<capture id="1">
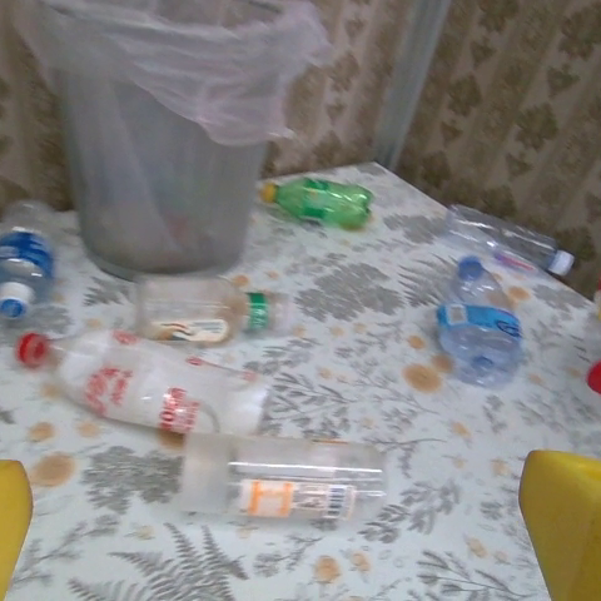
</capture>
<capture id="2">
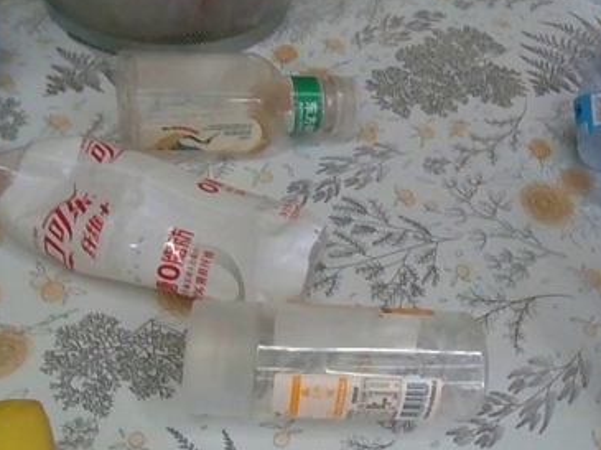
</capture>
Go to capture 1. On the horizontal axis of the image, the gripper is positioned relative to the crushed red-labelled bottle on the right.
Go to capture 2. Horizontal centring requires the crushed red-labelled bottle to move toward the right.
